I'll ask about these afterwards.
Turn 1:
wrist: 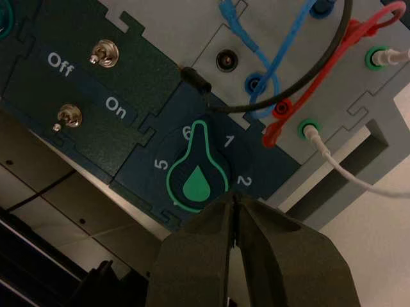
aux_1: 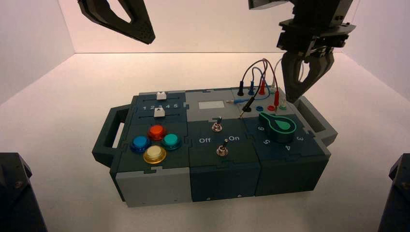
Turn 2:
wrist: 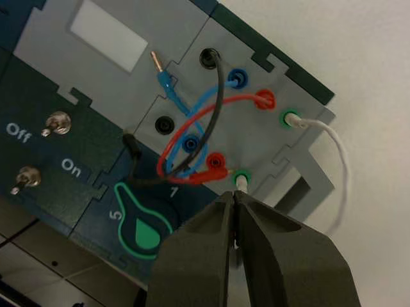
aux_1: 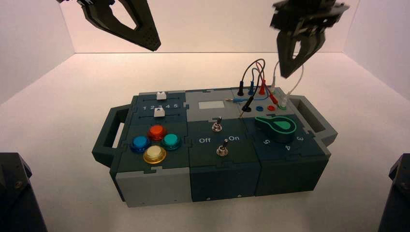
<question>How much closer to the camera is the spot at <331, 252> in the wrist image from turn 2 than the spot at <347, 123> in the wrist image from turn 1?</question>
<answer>0.098 m</answer>
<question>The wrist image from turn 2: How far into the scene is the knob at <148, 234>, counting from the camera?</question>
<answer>0.203 m</answer>
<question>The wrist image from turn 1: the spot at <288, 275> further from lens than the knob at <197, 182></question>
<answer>No</answer>
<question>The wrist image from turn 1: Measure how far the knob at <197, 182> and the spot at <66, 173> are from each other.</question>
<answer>0.374 m</answer>
